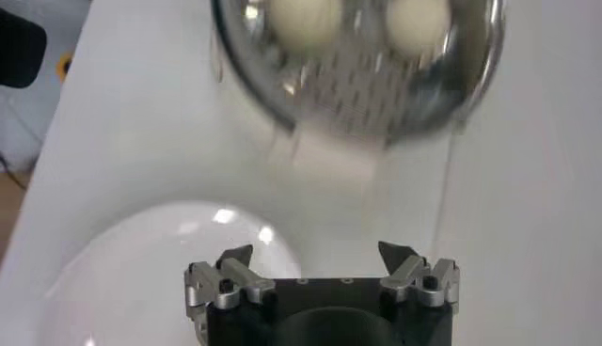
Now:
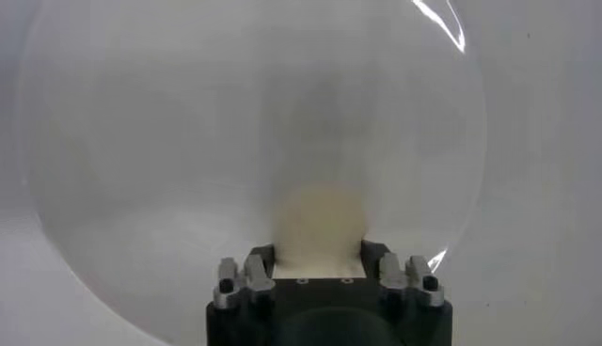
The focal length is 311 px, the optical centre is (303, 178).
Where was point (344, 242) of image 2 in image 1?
out of view
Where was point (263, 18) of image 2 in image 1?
[197, 258]
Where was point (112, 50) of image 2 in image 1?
[110, 266]
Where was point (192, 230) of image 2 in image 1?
out of view
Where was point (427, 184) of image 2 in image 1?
out of view
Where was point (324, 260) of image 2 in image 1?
out of view
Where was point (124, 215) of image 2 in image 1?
out of view
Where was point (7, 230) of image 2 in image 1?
out of view
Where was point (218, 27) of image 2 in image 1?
[171, 260]
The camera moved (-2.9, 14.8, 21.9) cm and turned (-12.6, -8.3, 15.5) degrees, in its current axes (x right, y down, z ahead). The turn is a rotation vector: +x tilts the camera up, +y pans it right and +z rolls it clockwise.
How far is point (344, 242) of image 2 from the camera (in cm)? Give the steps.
Match in image 1: out of view, so can't triangulate
Estimated depth ≈ 23.6 cm
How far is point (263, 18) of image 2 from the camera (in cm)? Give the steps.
Match in image 1: (197, 258)
Lens distortion: small
Corrected for the turn = (197, 258) rotated by (12.6, 8.3, -15.5) degrees = (262, 205)
Shift in y = 205 − 18 = 187 px
Pixels from centre = 205 − 178 = 27 px
Depth = (focal length × move down − pixels from centre × move ahead) / shift = (311 × 14.8 − 27 × 21.9) / 187 = (4602.8 − 591.3) / 187 = 4011.5 / 187 = 21.5 cm
